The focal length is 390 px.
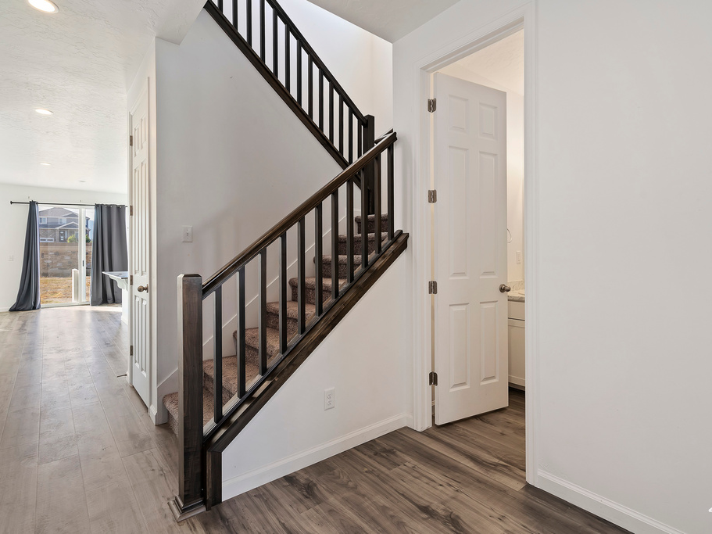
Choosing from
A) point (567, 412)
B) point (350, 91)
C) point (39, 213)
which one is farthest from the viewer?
point (39, 213)

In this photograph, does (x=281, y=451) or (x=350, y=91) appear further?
(x=350, y=91)

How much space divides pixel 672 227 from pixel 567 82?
0.73 meters

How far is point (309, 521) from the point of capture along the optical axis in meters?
1.59

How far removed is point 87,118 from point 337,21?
278 centimetres

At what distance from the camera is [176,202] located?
253 centimetres

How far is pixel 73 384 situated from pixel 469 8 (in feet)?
13.0

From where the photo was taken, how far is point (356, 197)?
3.73 metres

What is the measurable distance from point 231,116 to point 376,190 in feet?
4.16

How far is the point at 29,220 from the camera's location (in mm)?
7300

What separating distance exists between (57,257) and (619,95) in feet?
31.0

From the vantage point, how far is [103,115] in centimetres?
373

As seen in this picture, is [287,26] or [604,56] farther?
[287,26]

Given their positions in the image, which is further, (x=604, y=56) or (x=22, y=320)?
(x=22, y=320)

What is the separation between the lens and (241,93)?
9.48ft

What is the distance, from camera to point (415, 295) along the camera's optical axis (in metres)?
2.43

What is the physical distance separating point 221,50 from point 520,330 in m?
3.04

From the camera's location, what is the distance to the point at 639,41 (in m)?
1.50

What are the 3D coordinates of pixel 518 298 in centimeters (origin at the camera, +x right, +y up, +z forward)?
(124, -24, 306)

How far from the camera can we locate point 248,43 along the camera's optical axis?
2949 mm

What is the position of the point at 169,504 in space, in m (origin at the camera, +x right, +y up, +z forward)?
(-0.81, -1.03, 1.68)

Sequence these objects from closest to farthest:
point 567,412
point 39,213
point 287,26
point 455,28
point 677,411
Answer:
point 677,411
point 567,412
point 455,28
point 287,26
point 39,213

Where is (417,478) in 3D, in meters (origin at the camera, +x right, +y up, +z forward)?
(0.30, -1.02, 1.91)
